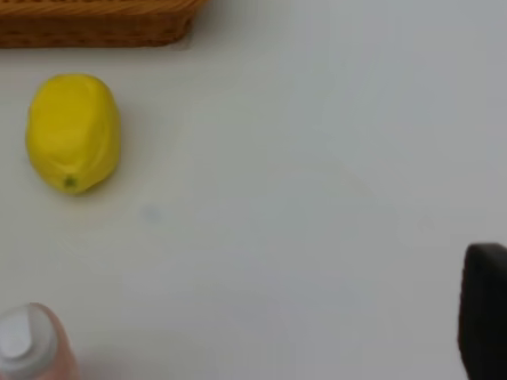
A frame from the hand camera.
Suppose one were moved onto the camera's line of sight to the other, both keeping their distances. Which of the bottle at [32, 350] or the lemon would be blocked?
the lemon
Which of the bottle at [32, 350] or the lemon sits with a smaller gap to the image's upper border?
the lemon
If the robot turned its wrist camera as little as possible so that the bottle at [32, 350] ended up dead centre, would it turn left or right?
left
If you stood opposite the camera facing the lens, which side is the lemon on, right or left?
right
